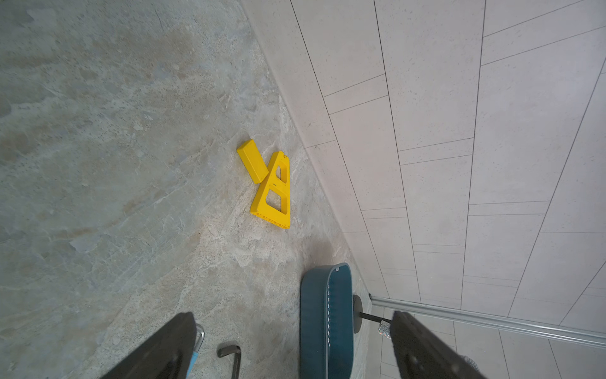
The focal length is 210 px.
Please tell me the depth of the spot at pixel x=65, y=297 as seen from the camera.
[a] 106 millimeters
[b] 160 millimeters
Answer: [b] 160 millimeters
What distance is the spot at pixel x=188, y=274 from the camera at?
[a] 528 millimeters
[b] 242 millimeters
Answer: [b] 242 millimeters
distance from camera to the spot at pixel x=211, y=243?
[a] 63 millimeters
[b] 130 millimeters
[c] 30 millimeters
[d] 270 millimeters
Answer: [d] 270 millimeters
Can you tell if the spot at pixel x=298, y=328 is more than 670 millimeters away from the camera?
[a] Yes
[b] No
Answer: [b] No
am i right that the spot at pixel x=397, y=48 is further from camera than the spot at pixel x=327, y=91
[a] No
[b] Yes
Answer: [a] No
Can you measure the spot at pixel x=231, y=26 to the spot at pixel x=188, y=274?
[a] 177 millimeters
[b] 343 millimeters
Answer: [b] 343 millimeters
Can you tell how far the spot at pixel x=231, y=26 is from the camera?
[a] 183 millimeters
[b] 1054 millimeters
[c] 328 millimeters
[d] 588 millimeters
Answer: [c] 328 millimeters
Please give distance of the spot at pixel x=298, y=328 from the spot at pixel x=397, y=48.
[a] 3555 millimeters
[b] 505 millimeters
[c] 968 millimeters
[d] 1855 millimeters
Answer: [b] 505 millimeters
